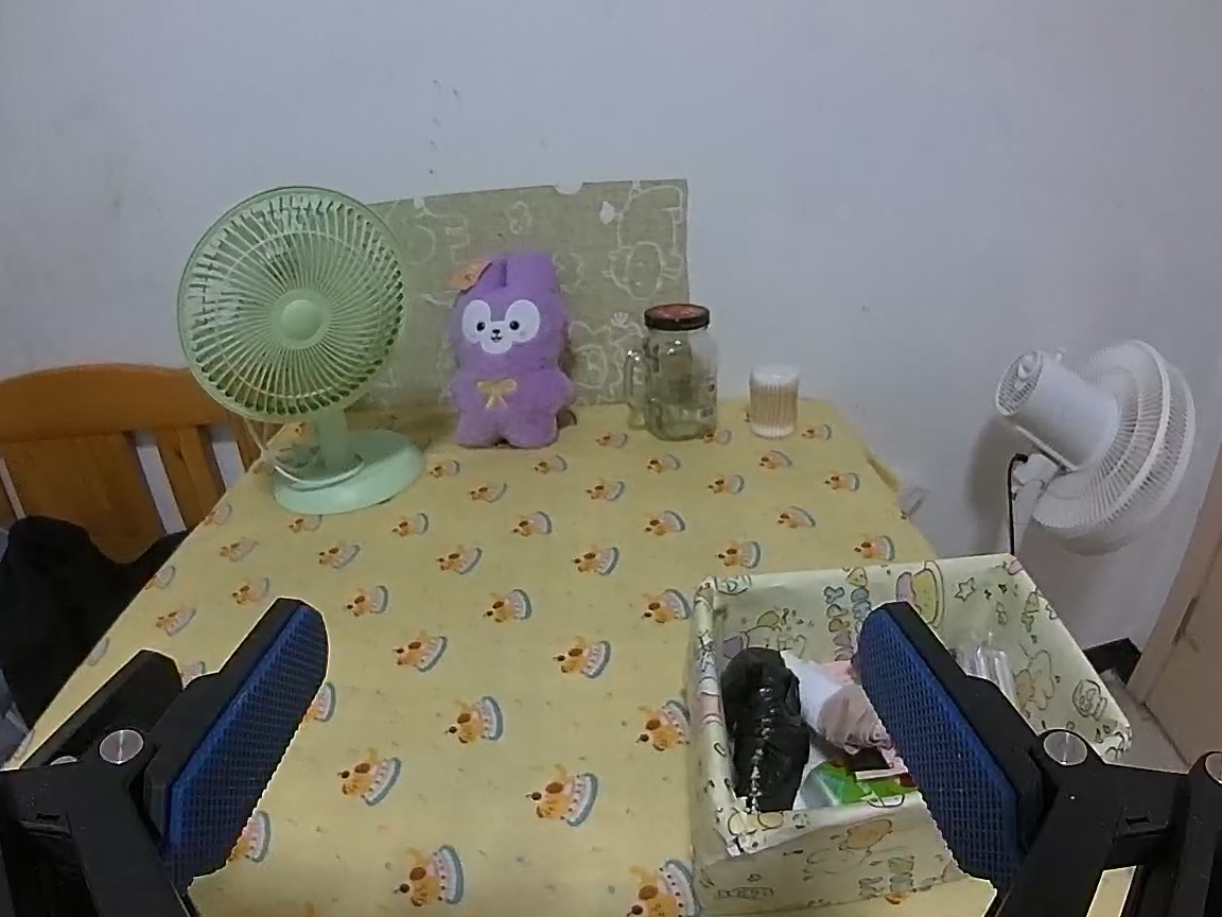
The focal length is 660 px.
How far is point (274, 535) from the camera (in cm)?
59.1
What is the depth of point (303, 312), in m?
0.51
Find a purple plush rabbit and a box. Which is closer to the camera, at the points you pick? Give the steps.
Purple plush rabbit: at (510, 386), depth ~ 71.6 cm
Box: at (775, 861), depth ~ 20.6 cm
Comparison: 20.6 < 71.6
Answer: box
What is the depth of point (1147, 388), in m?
0.58
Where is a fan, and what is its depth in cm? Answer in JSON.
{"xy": [292, 300], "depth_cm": 50.3}
